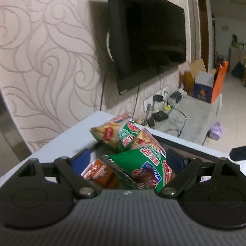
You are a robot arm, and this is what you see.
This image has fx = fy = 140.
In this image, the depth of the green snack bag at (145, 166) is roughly 17 cm.
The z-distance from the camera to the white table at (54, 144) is 38 cm.
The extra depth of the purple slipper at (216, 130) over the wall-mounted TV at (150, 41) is 69 cm.
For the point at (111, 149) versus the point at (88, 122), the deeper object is the point at (88, 122).
